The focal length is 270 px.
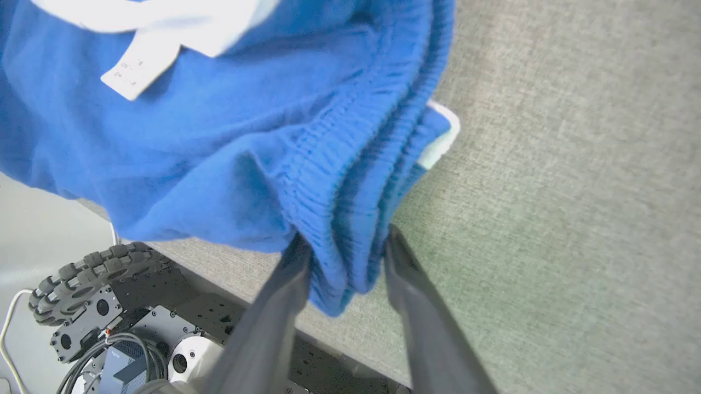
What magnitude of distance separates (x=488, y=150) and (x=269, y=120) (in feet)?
0.259

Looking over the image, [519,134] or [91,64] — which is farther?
[91,64]

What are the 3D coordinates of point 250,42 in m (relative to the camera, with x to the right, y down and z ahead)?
(-0.034, -0.053, 0.093)

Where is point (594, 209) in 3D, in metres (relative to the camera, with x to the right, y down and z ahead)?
(0.085, 0.005, 0.090)

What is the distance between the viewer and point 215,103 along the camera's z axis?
101 mm

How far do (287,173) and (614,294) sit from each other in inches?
4.81

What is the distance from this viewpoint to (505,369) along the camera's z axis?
10.5 centimetres

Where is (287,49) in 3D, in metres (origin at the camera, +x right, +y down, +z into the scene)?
(-0.022, -0.051, 0.094)

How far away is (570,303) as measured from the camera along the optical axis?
0.096 metres

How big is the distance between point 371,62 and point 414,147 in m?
0.031

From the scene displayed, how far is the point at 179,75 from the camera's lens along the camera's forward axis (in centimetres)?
10.6

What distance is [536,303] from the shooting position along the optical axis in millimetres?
99

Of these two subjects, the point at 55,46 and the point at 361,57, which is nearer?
the point at 361,57

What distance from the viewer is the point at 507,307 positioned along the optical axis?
102mm

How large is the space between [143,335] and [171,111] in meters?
0.381

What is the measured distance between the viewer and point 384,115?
0.081 metres

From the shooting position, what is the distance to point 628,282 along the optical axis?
9.0 cm

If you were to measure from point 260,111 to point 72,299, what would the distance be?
43.9 cm

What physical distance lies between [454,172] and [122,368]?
1.441 ft

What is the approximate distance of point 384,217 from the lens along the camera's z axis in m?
0.093
